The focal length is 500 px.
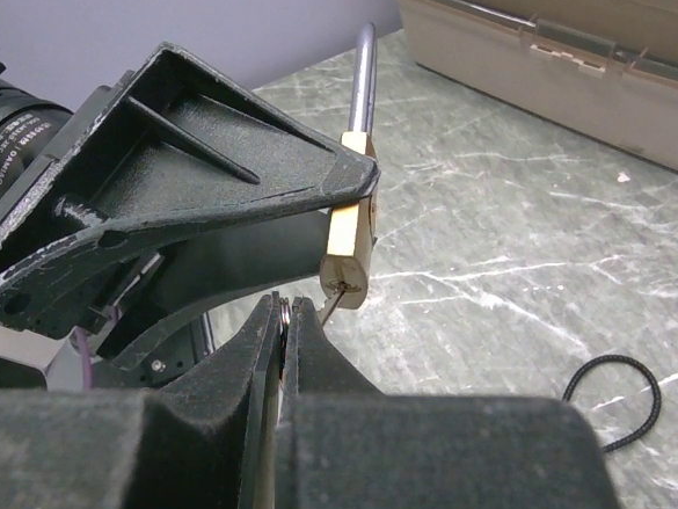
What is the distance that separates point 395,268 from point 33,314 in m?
0.384

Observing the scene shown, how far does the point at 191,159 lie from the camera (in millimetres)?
160

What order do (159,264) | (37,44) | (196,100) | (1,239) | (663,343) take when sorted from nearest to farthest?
(1,239) → (196,100) → (159,264) → (663,343) → (37,44)

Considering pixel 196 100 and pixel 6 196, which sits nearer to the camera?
pixel 6 196

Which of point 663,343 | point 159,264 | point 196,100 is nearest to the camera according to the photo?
point 196,100

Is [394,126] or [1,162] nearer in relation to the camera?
[1,162]

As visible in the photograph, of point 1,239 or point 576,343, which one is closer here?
point 1,239

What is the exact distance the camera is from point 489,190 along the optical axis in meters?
0.524

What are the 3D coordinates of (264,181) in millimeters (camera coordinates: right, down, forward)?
(-23, -23, 156)

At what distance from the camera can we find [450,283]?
484 millimetres

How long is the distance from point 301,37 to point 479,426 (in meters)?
0.705

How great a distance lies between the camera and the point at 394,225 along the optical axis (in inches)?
20.60

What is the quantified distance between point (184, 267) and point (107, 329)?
4.8 cm

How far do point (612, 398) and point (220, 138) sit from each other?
15.31 inches

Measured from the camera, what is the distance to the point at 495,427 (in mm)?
33

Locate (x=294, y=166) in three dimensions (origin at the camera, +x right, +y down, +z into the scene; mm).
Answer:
(-14, -28, 157)

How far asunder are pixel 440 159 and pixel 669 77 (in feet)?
0.695

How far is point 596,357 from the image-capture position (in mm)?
425

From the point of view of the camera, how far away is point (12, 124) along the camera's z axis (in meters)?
0.179

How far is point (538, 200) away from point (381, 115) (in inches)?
8.09

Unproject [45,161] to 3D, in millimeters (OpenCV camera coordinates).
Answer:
(-88, -28, 144)

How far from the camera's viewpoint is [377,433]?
32mm

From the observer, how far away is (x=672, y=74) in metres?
0.411
